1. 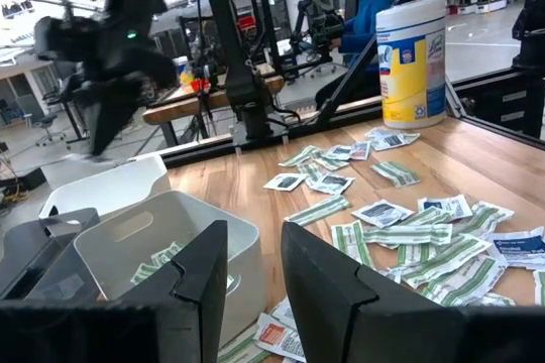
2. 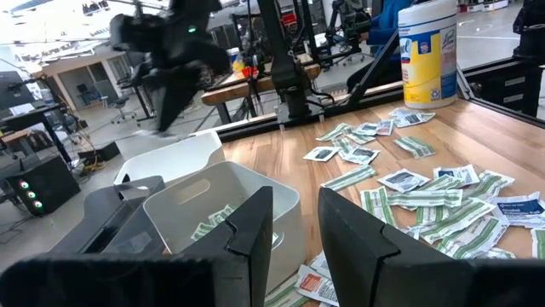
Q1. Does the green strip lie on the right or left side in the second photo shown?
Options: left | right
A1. right

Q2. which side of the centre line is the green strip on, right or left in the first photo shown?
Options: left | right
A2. right

